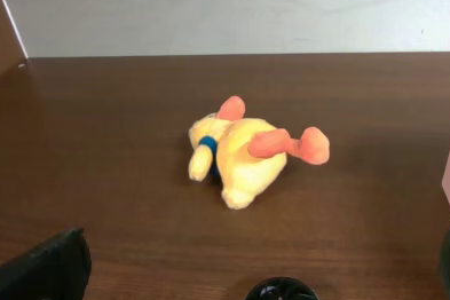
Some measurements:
Prompt: Determine if the end effector, advanced 20 inches along its pointing direction, would still be short of the plush duck. Write 1 for yes and 0 for no.
Response: 0

Prompt: Can you confirm the jaws are lined up with the plush duck to within 2 inches? Write 1 for yes and 0 for no.
Response: 0

